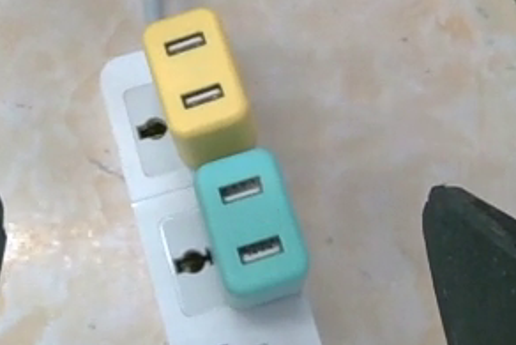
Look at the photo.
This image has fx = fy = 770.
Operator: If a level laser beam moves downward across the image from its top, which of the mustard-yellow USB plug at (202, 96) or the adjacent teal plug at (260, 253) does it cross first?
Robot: The mustard-yellow USB plug.
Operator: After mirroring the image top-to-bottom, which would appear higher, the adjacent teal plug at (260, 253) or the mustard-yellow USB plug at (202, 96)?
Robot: The adjacent teal plug.
